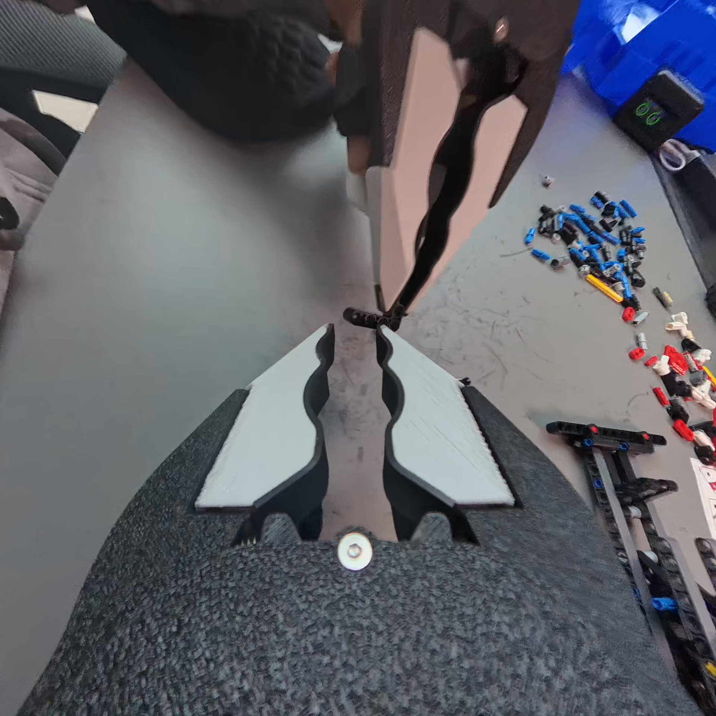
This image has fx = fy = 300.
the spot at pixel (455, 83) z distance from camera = 11.2 cm
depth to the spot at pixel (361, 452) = 16.3 cm
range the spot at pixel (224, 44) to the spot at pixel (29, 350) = 23.2 cm
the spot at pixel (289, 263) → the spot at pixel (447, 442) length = 15.3 cm
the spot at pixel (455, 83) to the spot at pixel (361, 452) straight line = 16.6 cm
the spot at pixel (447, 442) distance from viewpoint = 7.7 cm
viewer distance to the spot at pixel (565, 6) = 11.5 cm
